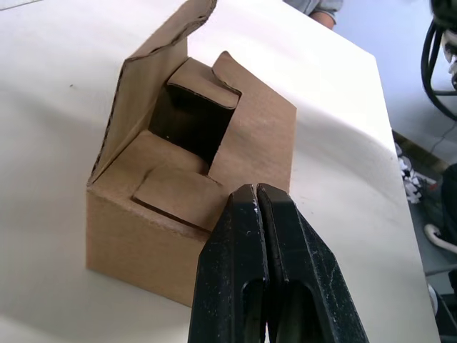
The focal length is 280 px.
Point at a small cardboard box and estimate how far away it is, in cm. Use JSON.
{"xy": [154, 217], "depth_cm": 8.4}
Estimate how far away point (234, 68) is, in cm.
14.9
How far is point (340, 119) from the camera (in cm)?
30.5
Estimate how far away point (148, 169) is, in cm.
9.3
